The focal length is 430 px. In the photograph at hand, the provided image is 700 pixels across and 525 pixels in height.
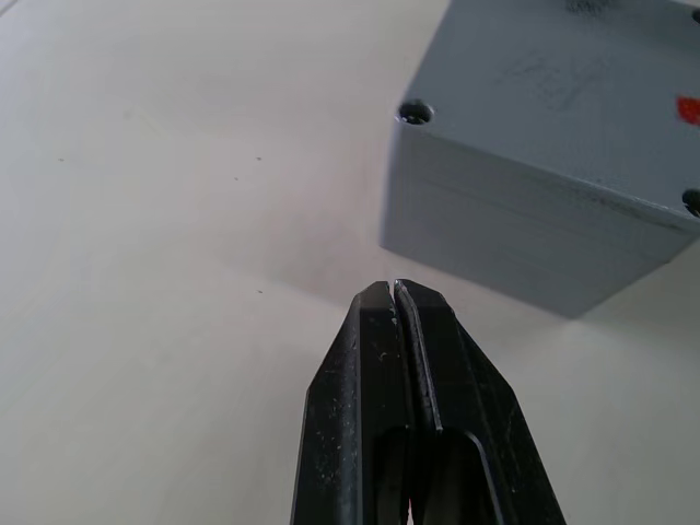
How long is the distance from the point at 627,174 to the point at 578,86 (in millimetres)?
27

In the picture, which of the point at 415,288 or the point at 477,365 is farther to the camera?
the point at 415,288

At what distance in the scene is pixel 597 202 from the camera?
0.095m

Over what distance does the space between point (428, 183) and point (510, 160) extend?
22mm

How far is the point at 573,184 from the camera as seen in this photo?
0.306 ft

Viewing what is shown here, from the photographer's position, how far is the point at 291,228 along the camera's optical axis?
149 millimetres

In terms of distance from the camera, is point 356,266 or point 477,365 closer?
point 477,365

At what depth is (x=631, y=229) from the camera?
9.7cm

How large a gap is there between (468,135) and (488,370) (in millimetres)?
54

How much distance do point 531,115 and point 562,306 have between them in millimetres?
64

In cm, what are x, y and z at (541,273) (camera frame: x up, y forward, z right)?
(-0.4, 12.4, 5.5)

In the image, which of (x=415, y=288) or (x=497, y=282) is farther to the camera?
(x=497, y=282)

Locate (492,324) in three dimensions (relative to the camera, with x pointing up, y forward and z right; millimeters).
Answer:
(-20, 137, 45)

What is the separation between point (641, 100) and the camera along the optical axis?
105mm

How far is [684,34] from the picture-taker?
0.386 feet

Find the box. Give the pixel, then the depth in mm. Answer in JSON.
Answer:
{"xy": [547, 163], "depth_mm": 94}

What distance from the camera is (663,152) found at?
97 mm

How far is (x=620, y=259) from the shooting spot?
0.107 m
